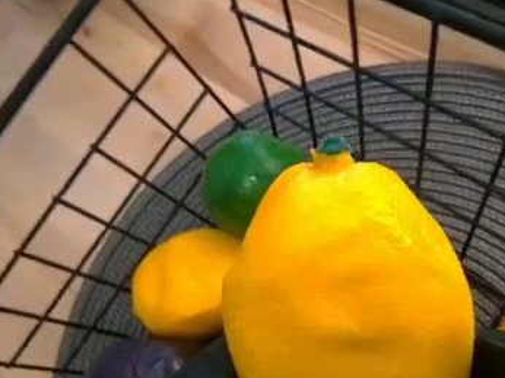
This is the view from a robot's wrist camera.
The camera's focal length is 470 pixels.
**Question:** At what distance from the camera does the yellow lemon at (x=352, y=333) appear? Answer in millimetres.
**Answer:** 78mm.

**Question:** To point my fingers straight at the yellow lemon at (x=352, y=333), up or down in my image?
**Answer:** Up.

